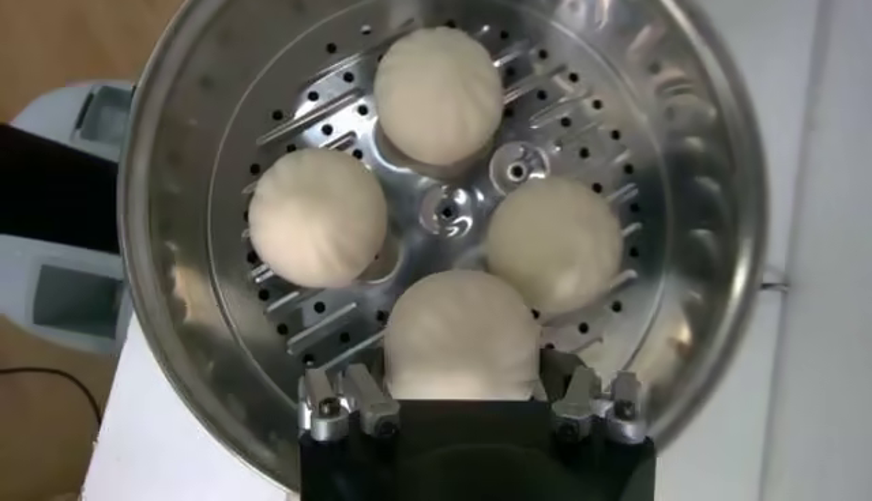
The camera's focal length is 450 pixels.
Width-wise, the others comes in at 7 cm.
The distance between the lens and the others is 23 cm.
